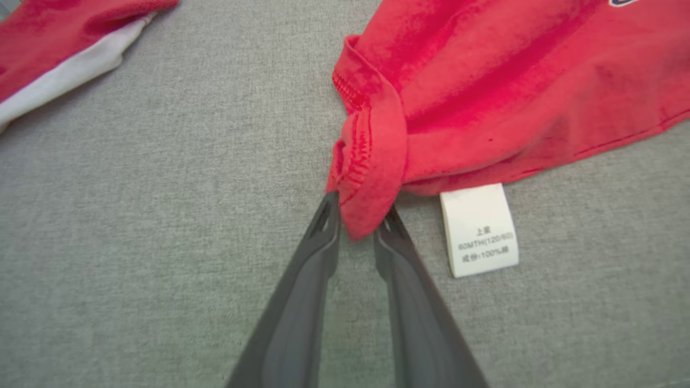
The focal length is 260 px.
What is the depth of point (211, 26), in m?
0.159
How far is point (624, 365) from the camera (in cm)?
8.8
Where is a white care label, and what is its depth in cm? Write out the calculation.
Position in the image: (480, 229)
Endpoints: (472, 188), (486, 271)
Size in the image = √((486 - 472)² + (271 - 188)²) = 84 px
Physical size ≈ 3.1 cm
Distance from the camera = focal length · physical size / size in the image = 260 · 3.1 / 84 = 9.6 cm
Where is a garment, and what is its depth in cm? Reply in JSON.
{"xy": [494, 89], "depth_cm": 11.3}
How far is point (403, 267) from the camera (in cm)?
7.2
